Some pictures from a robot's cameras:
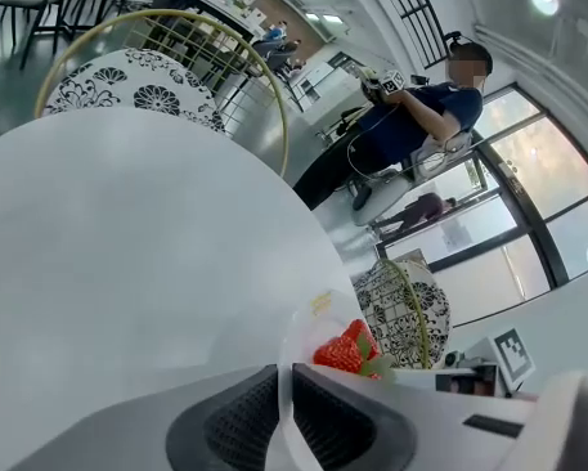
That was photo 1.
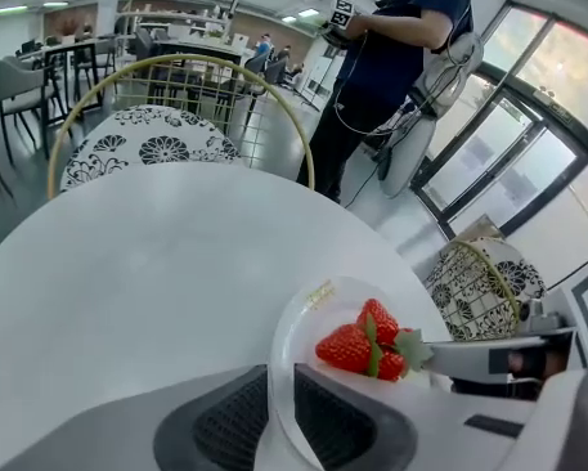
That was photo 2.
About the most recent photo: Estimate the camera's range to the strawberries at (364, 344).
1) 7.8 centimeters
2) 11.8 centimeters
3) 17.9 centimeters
2) 11.8 centimeters
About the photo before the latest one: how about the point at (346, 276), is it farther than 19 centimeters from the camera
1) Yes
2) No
1) Yes
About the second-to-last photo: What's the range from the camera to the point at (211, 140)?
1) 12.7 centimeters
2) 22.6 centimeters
2) 22.6 centimeters
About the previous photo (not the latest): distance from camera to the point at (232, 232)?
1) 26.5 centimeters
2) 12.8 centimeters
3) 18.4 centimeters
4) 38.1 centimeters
3) 18.4 centimeters
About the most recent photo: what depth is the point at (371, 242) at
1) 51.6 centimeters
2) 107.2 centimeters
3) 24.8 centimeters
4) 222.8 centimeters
3) 24.8 centimeters
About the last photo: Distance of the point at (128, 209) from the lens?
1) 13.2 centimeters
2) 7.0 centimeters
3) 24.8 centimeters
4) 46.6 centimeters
1) 13.2 centimeters
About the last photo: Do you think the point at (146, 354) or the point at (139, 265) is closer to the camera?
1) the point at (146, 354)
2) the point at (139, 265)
1) the point at (146, 354)
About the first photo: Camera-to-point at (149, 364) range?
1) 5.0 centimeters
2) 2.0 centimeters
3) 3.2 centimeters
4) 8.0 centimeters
4) 8.0 centimeters
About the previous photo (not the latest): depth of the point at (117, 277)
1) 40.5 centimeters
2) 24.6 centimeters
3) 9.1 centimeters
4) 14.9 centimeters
3) 9.1 centimeters
